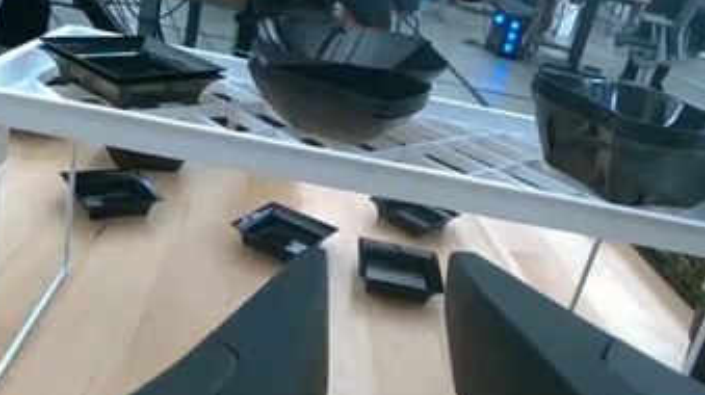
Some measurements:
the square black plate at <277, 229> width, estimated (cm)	5.8
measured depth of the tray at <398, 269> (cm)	49.7
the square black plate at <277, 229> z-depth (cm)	51.5
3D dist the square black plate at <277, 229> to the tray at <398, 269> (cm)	9.6
